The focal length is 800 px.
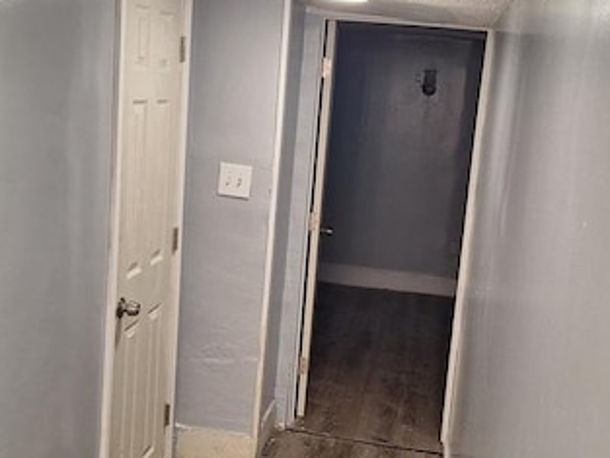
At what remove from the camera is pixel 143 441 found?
10.8ft

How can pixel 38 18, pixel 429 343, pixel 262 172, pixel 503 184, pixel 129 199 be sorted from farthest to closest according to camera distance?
pixel 429 343 > pixel 262 172 > pixel 129 199 > pixel 503 184 > pixel 38 18

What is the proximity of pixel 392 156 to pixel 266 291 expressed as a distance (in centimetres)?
328

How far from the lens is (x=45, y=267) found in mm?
2191

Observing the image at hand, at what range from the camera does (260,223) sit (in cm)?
355

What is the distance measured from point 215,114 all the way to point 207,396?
1290 mm

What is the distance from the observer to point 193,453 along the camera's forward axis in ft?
12.2

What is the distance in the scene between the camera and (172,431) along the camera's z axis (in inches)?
144

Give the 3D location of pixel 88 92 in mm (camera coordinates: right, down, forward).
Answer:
(-630, -397, 2352)

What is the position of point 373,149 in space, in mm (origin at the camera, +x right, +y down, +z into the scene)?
(566, -662, 6647)

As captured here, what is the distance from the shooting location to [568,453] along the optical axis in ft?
3.14

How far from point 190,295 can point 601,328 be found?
9.58 feet

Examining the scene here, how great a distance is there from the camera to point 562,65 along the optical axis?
138 cm

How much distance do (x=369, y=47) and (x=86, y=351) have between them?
4.47 m

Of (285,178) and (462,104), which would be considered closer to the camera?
(285,178)

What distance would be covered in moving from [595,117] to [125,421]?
2443 mm

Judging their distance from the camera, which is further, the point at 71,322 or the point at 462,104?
the point at 462,104

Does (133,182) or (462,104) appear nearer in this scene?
(133,182)

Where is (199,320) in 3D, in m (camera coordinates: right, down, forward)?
(-0.48, 0.42, 3.68)

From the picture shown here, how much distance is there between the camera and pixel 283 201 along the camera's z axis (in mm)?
3778

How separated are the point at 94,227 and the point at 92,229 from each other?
0.05 feet

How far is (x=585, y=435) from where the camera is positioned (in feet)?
2.88

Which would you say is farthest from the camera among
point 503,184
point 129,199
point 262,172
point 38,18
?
point 262,172
